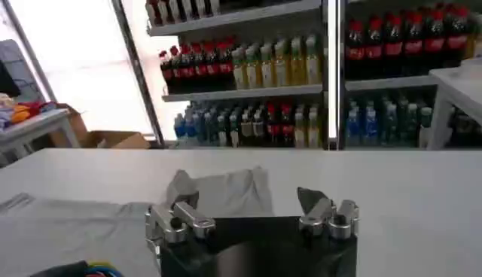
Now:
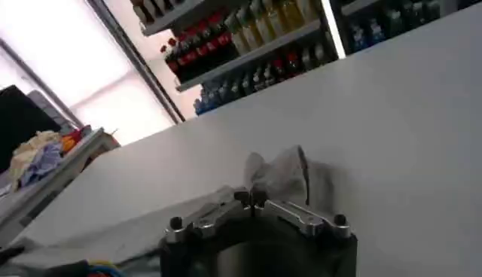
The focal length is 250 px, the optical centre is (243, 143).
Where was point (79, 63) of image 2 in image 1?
[73, 32]
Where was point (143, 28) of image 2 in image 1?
[149, 27]
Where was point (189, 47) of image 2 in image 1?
[189, 62]
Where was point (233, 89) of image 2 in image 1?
[218, 119]
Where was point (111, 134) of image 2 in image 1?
[80, 113]
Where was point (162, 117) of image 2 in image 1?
[142, 117]
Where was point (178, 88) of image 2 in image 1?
[164, 97]
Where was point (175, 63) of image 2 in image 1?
[170, 72]
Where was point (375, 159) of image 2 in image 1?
out of view
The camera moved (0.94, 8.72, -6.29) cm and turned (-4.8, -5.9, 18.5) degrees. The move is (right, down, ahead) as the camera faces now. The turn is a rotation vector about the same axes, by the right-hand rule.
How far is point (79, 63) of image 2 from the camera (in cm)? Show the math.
Match in image 1: (73, 32)
Lens distortion: small
Corrected for the turn = (73, 32) rotated by (4.8, 5.9, -18.5) degrees = (76, 69)
Disparity in y = 69 - 63 = 6 px, too small to triangulate
Depth ≈ 238.1 cm
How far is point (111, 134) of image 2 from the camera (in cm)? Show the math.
Match in image 1: (80, 113)
Lens distortion: small
Corrected for the turn = (80, 113) rotated by (4.8, 5.9, -18.5) degrees = (109, 141)
Disparity in y = 141 - 134 = 7 px, too small to triangulate
Depth ≈ 286.1 cm
